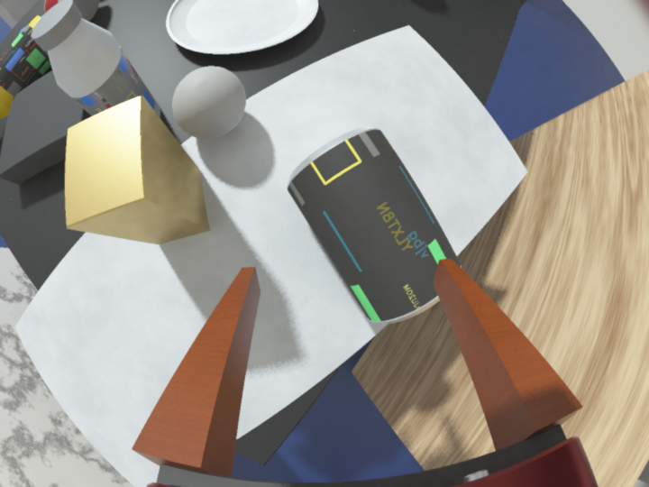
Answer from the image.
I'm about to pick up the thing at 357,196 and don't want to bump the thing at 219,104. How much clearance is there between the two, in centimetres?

6 centimeters

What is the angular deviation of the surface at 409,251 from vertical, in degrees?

84 degrees

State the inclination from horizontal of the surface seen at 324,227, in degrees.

66 degrees

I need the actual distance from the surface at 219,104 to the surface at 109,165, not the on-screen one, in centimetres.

9 centimeters

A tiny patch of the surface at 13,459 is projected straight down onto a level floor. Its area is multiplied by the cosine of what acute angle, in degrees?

90 degrees

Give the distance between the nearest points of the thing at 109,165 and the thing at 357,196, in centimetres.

6 centimeters

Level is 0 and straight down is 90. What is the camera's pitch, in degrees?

80 degrees

